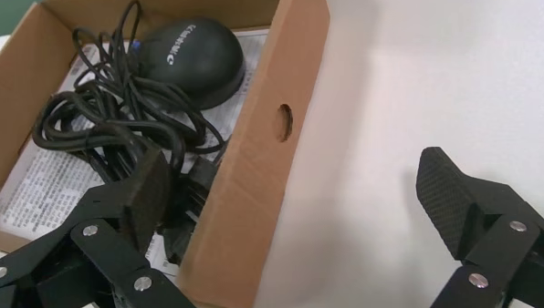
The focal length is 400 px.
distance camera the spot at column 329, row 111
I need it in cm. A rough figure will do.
approx. 21 centimeters
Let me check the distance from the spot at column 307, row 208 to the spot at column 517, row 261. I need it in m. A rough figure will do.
approx. 0.11 meters
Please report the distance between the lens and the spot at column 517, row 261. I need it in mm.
approx. 86 millimeters
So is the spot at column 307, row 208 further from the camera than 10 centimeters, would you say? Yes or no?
yes
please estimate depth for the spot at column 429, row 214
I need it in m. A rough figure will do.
approx. 0.14 meters
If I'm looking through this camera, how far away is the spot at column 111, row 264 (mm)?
approx. 87 millimeters
